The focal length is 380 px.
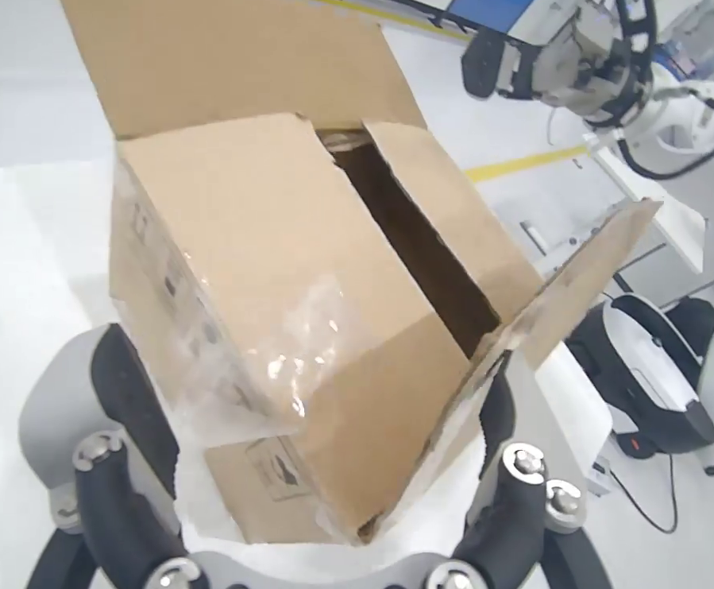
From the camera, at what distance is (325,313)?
194 mm

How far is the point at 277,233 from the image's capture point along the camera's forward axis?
8.10 inches

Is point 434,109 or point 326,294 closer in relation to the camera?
point 326,294

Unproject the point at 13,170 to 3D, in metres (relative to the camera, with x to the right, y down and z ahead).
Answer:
(-0.309, -0.115, 0.314)

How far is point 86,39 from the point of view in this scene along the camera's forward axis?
0.193 m

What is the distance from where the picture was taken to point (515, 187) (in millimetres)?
2681

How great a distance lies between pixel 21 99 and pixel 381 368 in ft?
4.567

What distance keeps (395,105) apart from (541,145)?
3.589m

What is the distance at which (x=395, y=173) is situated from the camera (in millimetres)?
296

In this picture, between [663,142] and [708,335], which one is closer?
[663,142]

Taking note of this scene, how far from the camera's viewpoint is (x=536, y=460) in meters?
0.086

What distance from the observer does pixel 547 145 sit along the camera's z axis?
3530 millimetres

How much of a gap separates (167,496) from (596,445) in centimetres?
68.0

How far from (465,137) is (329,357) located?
2.730 metres

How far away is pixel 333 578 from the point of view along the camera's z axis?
10.95 inches

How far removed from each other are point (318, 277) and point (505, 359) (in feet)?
0.364

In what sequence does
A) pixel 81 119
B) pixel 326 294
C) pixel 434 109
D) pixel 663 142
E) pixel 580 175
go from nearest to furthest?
pixel 326 294
pixel 663 142
pixel 81 119
pixel 434 109
pixel 580 175

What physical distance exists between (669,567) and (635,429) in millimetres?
597

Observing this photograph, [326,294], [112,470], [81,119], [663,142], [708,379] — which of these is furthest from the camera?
[708,379]

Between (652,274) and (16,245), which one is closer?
(16,245)

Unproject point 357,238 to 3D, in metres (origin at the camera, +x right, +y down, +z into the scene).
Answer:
(0.000, -0.032, 0.227)

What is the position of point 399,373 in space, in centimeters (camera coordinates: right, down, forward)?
(2.3, 4.1, 19.8)

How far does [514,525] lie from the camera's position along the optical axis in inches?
2.77
